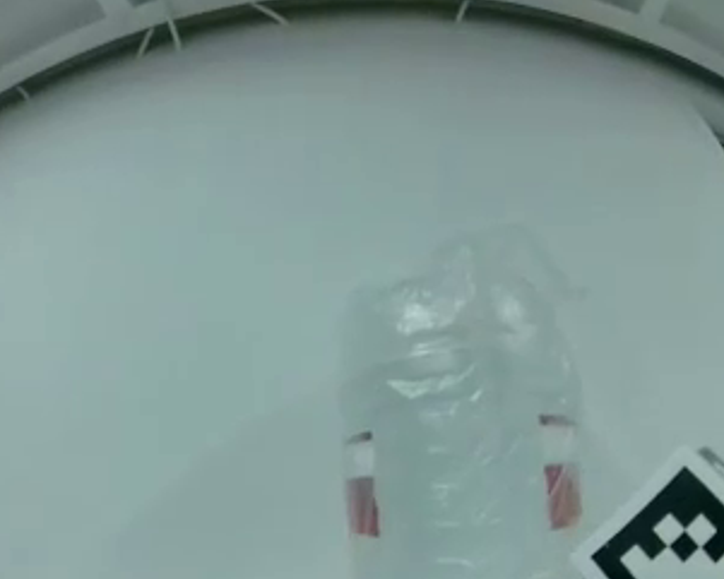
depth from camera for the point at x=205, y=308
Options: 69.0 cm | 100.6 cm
69.0 cm
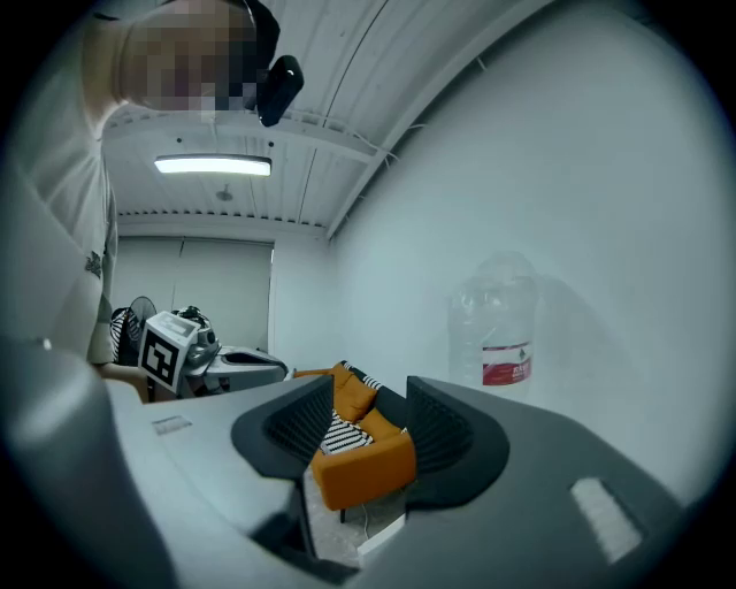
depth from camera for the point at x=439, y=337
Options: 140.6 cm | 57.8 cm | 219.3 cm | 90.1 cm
90.1 cm
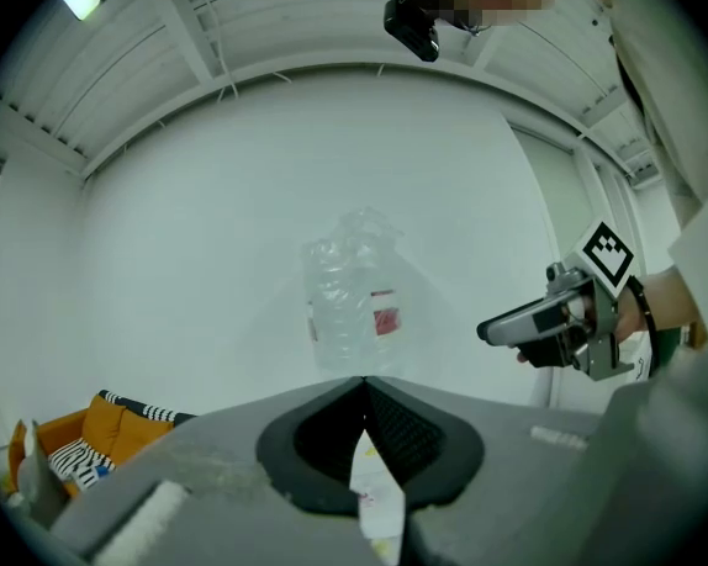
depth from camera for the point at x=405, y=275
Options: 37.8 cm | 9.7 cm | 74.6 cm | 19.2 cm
74.6 cm
